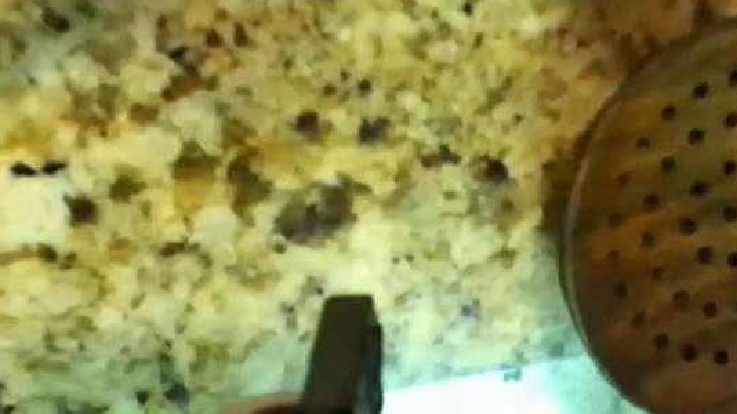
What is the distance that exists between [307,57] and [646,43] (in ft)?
0.209

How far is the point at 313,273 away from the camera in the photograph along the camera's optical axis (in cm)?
19.4

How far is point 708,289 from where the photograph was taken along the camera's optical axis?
190 millimetres

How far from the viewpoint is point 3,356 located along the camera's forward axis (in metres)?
0.192

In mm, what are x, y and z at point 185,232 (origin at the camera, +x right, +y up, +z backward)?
(-33, -5, -188)

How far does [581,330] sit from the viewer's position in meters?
0.189

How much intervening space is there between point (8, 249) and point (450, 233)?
3.13 inches

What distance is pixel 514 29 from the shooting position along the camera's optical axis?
0.605 feet

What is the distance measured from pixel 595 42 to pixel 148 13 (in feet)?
0.261

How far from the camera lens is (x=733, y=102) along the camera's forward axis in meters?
0.182

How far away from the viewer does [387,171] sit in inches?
7.47

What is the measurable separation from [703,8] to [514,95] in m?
0.040

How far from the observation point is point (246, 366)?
0.199 metres

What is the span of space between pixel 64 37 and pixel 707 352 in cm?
13.1

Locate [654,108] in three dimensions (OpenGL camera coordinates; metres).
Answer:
(0.052, 0.018, -0.179)

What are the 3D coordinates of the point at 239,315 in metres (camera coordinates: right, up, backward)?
(-0.024, -0.021, -0.195)

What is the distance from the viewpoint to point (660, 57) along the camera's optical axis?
17.9 centimetres
